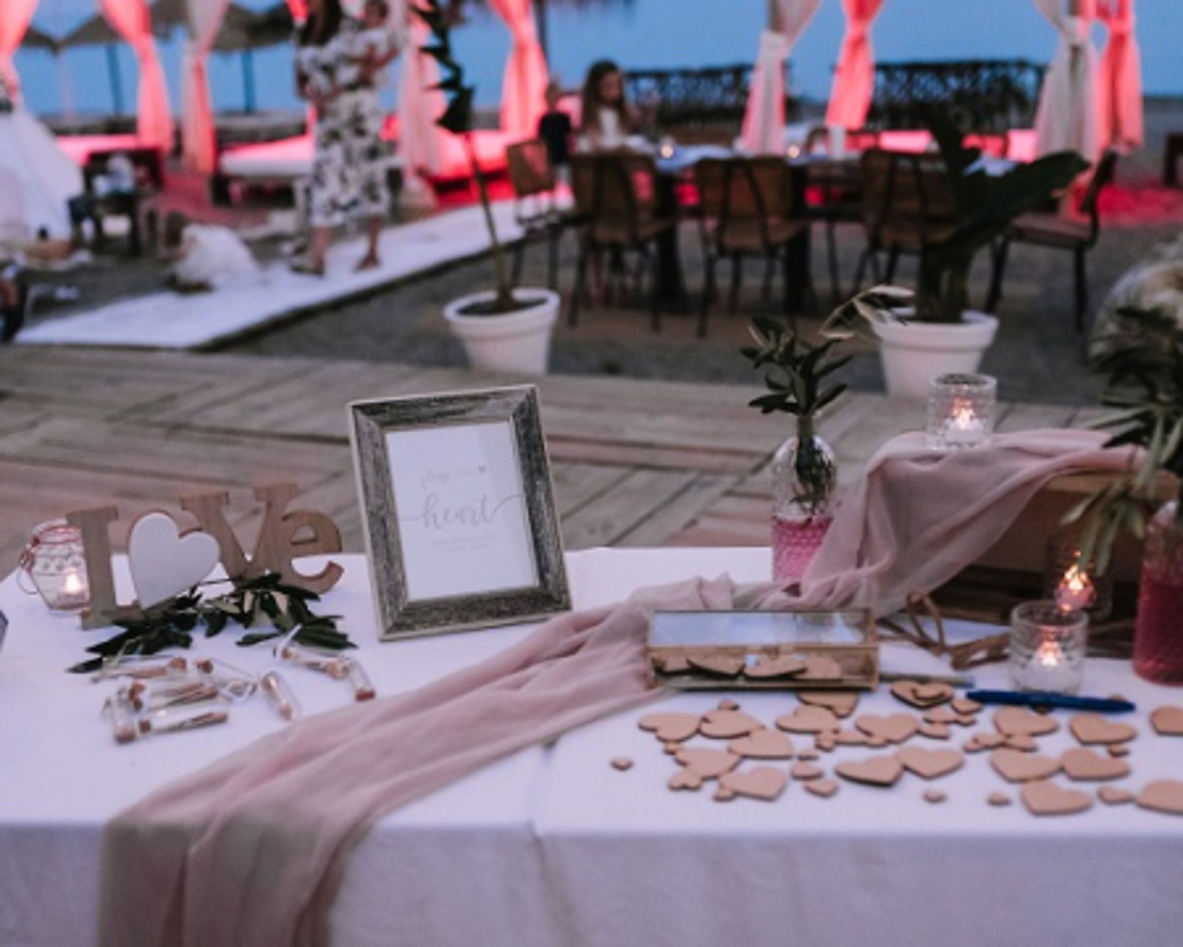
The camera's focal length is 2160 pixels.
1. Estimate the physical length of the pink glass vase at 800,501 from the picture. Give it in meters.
0.16 meters
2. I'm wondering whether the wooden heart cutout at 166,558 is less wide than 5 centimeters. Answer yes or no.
no
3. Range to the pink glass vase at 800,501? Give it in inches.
82 inches
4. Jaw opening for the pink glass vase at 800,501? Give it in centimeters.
6 centimeters
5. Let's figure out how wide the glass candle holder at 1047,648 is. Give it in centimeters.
6 centimeters
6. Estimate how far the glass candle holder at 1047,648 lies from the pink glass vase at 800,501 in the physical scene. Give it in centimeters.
33 centimeters
